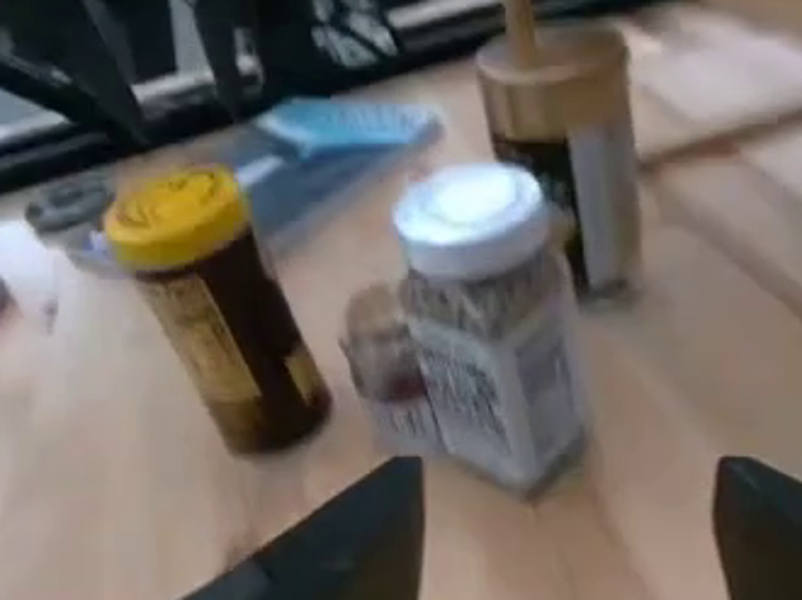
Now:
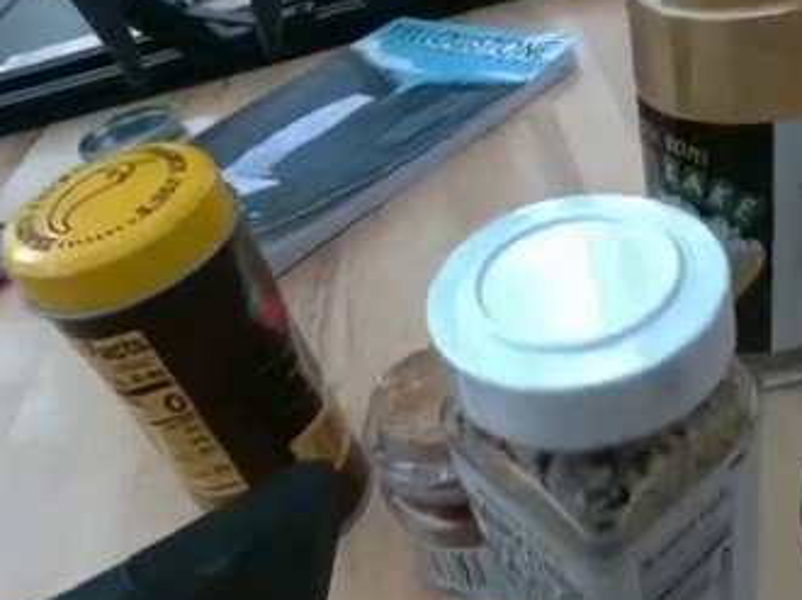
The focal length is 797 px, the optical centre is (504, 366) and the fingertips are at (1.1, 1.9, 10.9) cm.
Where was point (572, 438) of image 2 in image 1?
[478, 268]
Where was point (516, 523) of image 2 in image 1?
[447, 344]
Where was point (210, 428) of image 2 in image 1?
[238, 347]
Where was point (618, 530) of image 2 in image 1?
[502, 327]
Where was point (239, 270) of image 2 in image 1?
[256, 247]
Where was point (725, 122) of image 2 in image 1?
[541, 141]
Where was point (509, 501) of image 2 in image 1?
[444, 327]
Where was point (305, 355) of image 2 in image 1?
[290, 306]
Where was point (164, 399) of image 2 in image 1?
[211, 326]
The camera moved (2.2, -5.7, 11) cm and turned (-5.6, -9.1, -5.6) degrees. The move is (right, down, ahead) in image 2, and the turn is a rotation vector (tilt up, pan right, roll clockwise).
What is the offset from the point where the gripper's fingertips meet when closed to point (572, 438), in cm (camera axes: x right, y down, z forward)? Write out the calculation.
Match in image 1: (478, 268)
Lens distortion: small
Without the rotation = (478, 268) rotated by (5.6, 9.1, 5.6) degrees = (620, 191)
Parallax in y = 191 - 438 = -247 px
Pixels from centre = 191 - 366 = -175 px
Depth = (focal length * move down - pixels from centre * move ahead) / parallax = (797 * (-5.7) - (-175) * 11) / (-247) = (-4542.9 - (-1925)) / (-247) = -2617.9 / (-247) = 10.6 cm
Right of the camera = (x - centre x) * depth / focal length = (572 - 504) * 10.6 / 797 = 0.9 cm
Down from the camera = (y - centre y) * depth / focal length = (438 - 366) * 10.6 / 797 = 1.0 cm
Offset = (right, down, depth) - fingertips = (0.9, 1.0, 10.6) - (1.1, 1.9, 10.9) = (-0.2, -0.9, -0.3) cm
Would closing now pinch that exact spot? yes
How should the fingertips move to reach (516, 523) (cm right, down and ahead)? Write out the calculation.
Match in image 1: (447, 344)
Lens distortion: small
Without the rotation = (447, 344) rotated by (5.6, 9.1, 5.6) degrees = (580, 266)
Parallax in y = 266 - 523 = -257 px
Pixels from centre = 266 - 366 = -100 px
Depth = (focal length * move down - pixels from centre * move ahead) / parallax = (797 * (-5.7) - (-100) * 11) / (-257) = (-4542.9 - (-1100)) / (-257) = -3442.9 / (-257) = 13.4 cm
Right of the camera = (x - centre x) * depth / focal length = (516 - 504) * 13.4 / 797 = 0.2 cm
Down from the camera = (y - centre y) * depth / focal length = (523 - 366) * 13.4 / 797 = 2.6 cm
Offset = (right, down, depth) - fingertips = (0.2, 2.6, 13.4) - (1.1, 1.9, 10.9) = (-0.9, 0.7, 2.5) cm
Would closing now pinch that exact spot? no
